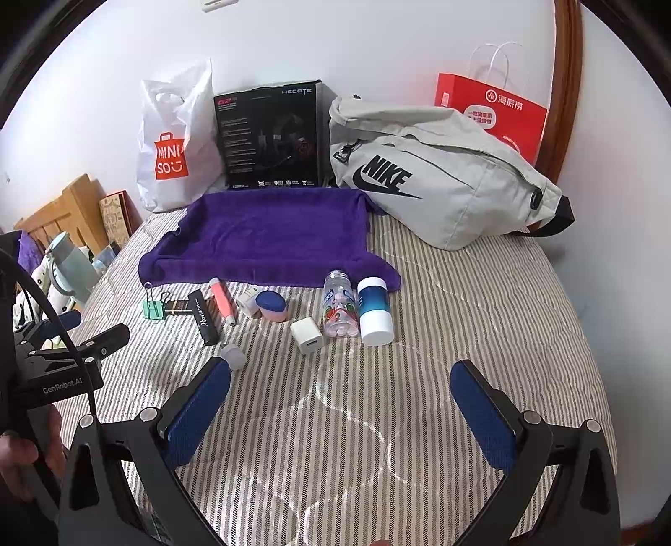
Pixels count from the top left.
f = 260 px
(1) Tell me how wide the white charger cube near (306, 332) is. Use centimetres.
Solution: 2.7 centimetres.
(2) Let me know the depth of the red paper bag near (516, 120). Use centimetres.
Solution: 35.1 centimetres.
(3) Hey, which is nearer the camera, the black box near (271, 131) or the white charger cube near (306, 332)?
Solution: The white charger cube.
